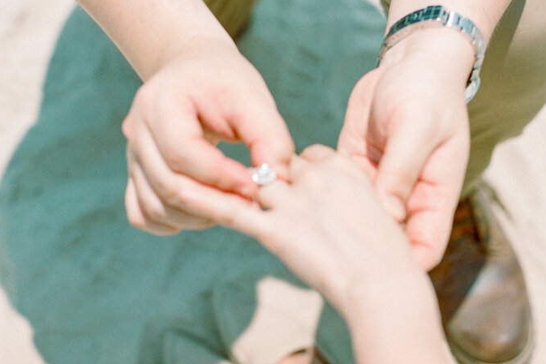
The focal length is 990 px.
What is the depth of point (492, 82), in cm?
86.9
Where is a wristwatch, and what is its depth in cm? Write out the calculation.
Pixel: (444, 20)
Edge pixels: (397, 19), (483, 56)
Apparent size = √((483 - 397)² + (56 - 19)²) = 94 px
Actual size ≈ 6.5 cm
Depth = focal length · actual size / apparent size = 990 · 6.5 / 94 = 68.5 cm
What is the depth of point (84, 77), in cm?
117.9
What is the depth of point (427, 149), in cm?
62.1
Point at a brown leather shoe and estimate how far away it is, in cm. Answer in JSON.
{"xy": [483, 294], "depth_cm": 104.6}
